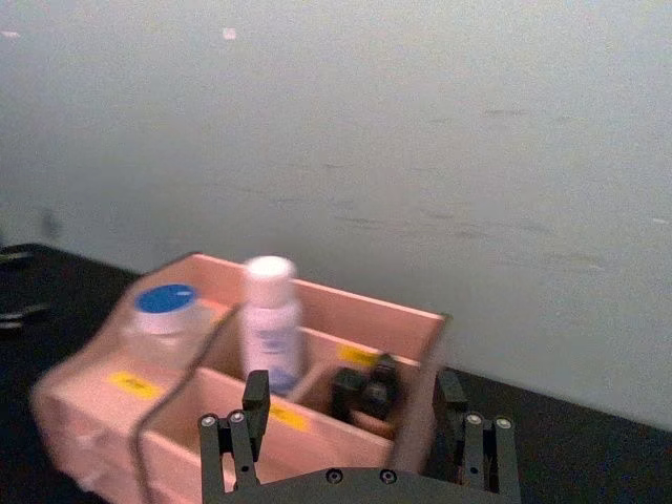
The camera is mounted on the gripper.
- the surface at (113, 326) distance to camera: 37 centimeters.
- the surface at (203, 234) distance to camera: 61 centimeters.
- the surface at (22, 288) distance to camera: 66 centimeters.
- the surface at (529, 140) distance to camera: 37 centimeters.
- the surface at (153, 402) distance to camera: 32 centimeters.
